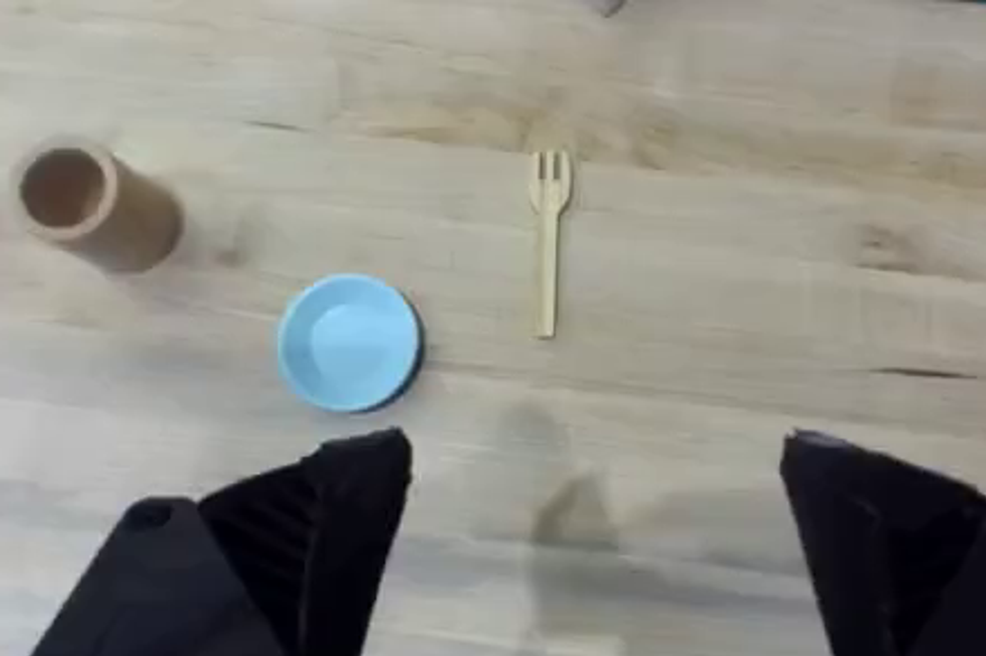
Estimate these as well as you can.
Q: Can you estimate how far the tan container at (x=86, y=200) is from the wooden fork at (x=547, y=236), in cm? Roughly is fine.
A: 26 centimeters or so.
Q: Can the hand, opened 5.7 centimeters, get around the light-blue plate?
A: no
Q: What's the range from the camera to the light-blue plate, in cm? Roughly is fine.
A: Somewhere near 46 centimeters.
